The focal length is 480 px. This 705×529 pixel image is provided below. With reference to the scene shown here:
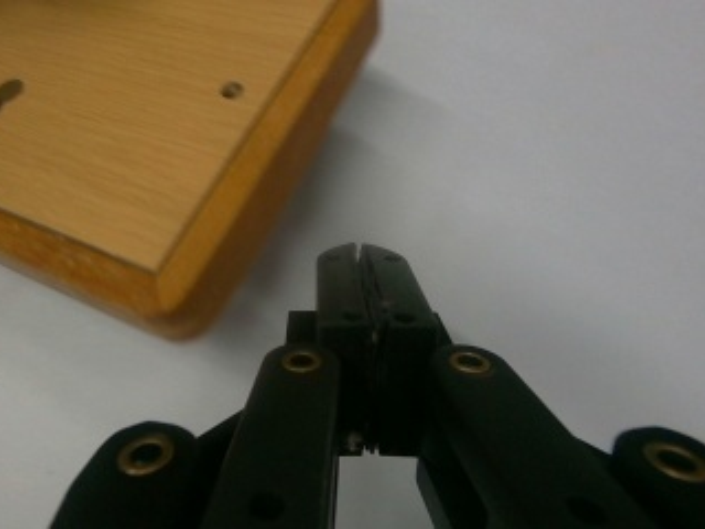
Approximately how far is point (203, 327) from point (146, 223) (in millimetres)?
27

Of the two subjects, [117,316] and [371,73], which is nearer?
[117,316]

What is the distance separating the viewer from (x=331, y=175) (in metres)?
0.171

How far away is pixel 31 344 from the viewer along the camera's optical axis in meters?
0.135

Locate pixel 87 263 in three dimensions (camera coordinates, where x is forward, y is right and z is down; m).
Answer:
(0.100, -0.058, 0.000)

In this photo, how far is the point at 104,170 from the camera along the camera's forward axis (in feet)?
0.367

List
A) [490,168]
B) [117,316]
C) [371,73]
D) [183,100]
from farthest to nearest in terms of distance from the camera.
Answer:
[371,73]
[490,168]
[183,100]
[117,316]

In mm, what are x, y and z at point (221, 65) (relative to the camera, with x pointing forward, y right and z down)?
(126, -35, -54)

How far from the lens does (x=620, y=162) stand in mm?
178

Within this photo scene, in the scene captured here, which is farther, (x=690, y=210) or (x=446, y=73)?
(x=446, y=73)

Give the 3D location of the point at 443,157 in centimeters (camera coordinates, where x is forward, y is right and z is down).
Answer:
(17.7, 3.3, -3.9)

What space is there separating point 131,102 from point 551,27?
0.185 meters

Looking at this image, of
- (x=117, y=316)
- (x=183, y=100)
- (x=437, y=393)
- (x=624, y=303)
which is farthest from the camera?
(x=624, y=303)

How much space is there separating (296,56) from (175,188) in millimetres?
49

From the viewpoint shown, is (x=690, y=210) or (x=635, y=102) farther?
(x=635, y=102)

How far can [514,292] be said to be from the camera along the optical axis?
0.491 feet

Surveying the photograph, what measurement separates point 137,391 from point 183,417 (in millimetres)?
16

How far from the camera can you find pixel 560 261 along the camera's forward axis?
0.156m

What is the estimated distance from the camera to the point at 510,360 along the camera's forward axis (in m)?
0.138

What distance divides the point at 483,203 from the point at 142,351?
119 millimetres

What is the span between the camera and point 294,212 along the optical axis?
163 mm

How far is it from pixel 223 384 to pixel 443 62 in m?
0.157

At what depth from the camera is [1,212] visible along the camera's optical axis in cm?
10.8
